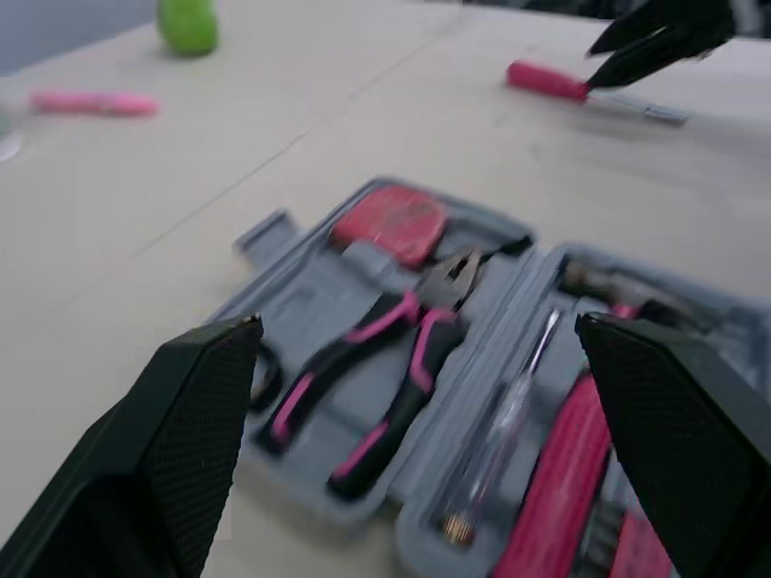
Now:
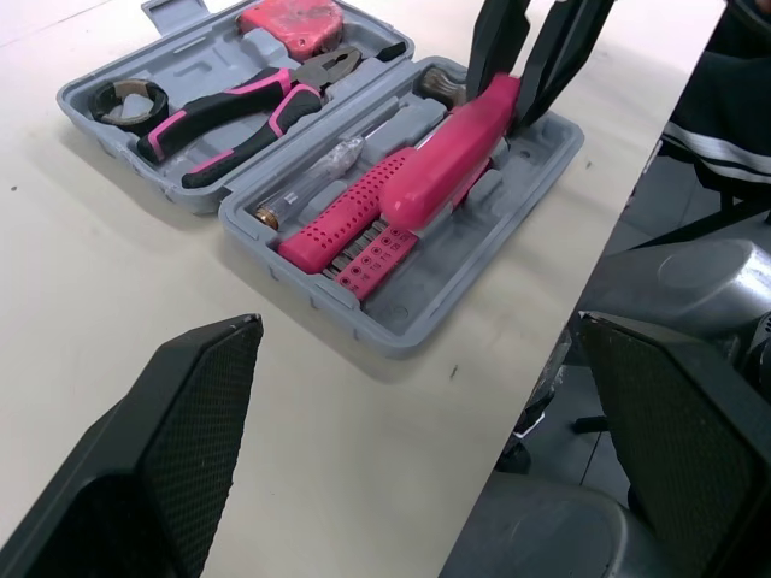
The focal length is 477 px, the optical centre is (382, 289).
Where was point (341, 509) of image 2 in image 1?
out of view
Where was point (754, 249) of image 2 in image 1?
out of view
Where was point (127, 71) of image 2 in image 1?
hidden
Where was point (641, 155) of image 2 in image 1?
out of view
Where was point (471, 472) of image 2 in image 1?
out of view
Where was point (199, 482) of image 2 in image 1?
on the gripper
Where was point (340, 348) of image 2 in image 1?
out of view
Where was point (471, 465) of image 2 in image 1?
out of view
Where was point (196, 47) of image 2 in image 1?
[293, 276]
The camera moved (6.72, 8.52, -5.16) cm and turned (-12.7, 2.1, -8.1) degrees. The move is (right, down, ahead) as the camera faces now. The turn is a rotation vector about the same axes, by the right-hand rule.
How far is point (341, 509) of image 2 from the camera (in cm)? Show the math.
Match in image 1: out of view, so can't triangulate
Estimated depth: about 17.8 cm
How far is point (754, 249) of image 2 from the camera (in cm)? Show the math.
Match in image 1: out of view, so can't triangulate
Estimated depth: about 33.3 cm
